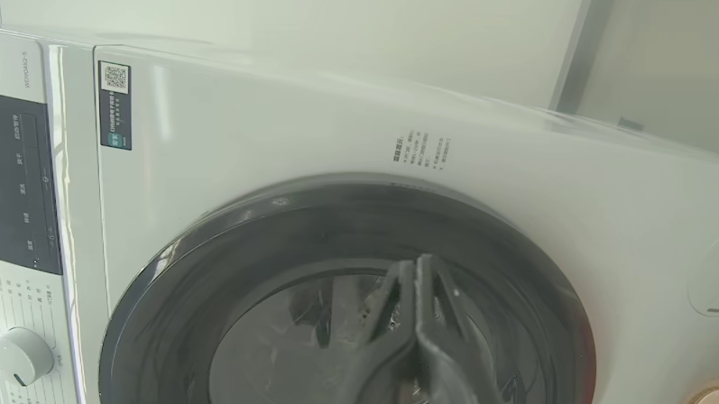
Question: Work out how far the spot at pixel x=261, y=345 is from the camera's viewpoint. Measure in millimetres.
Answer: Roughly 455 mm from the viewpoint.

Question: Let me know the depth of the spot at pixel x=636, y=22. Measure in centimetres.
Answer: 76.4 cm from the camera.

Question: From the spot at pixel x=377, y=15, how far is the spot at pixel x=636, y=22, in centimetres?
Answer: Approximately 47.0 cm.

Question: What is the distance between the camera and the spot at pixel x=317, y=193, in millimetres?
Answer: Maybe 335 mm.

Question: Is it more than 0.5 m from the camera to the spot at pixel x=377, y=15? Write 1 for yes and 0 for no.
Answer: 1

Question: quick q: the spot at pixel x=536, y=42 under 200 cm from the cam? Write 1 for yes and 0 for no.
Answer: 1

